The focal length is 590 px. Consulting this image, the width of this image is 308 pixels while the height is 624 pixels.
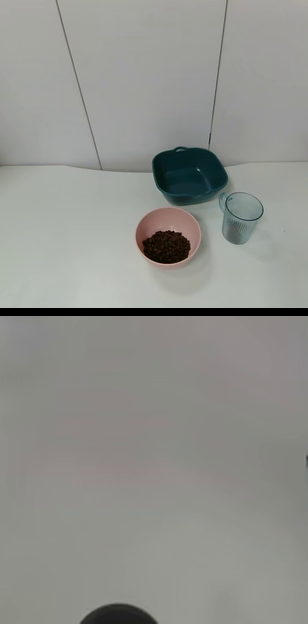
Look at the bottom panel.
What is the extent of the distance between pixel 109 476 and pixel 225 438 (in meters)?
0.083

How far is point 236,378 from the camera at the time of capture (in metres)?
0.417

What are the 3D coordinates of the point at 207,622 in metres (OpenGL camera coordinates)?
(0.031, -0.094, -0.374)

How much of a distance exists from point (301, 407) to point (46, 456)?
17.9cm

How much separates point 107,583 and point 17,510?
0.234 feet

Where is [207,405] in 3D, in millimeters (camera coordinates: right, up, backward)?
(34, 43, -407)

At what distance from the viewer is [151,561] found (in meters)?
0.374

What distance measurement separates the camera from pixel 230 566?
1.265 feet

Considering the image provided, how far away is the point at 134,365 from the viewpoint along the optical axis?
0.401 m

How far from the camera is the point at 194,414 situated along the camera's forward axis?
40.4 centimetres

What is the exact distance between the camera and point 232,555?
1.272ft

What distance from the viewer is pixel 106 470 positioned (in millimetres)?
380

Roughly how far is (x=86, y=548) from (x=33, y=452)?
2.73 inches

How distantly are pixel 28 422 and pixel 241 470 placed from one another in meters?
0.144

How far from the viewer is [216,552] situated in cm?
38.6

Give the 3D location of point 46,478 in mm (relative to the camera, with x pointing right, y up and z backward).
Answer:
(-69, -5, -368)

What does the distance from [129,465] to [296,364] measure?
5.59 inches

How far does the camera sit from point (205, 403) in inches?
16.04
